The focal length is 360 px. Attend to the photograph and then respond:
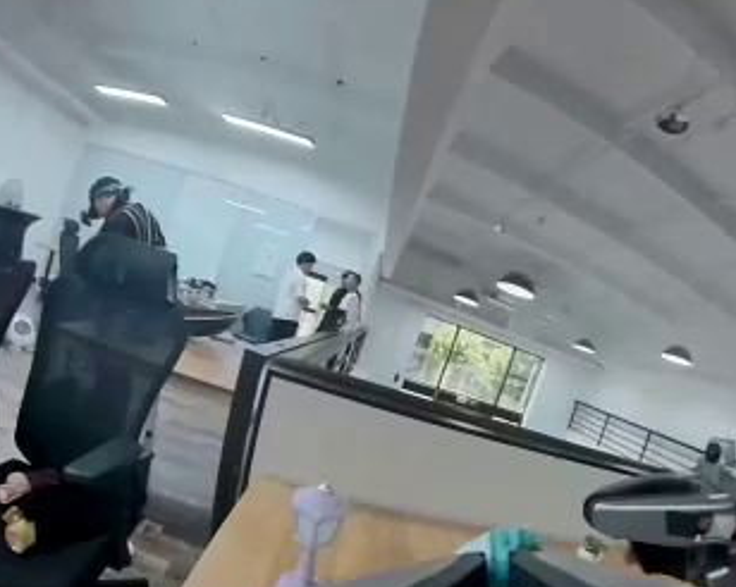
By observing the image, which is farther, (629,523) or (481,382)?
(481,382)

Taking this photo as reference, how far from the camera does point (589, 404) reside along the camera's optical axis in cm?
572.3

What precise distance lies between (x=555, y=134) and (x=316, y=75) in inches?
117.90

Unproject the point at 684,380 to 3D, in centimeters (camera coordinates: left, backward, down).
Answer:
(-555.0, -461.2, 133.1)

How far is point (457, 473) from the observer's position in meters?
0.791

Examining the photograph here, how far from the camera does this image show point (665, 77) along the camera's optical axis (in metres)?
2.204

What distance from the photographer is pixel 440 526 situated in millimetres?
744

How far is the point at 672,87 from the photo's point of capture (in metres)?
2.235

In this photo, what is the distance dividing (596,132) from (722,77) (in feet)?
4.682

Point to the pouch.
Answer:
[500, 557]

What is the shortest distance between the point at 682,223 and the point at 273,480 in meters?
5.275

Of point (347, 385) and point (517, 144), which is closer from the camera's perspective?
point (347, 385)

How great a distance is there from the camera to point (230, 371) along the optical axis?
5.534 ft

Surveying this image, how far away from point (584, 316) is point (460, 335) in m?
2.527

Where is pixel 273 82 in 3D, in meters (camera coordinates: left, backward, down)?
(1.406, -5.037, -2.887)

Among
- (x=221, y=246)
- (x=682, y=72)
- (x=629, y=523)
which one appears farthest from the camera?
(x=221, y=246)

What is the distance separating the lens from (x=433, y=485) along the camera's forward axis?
78.9 centimetres

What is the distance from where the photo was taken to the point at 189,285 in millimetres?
5071
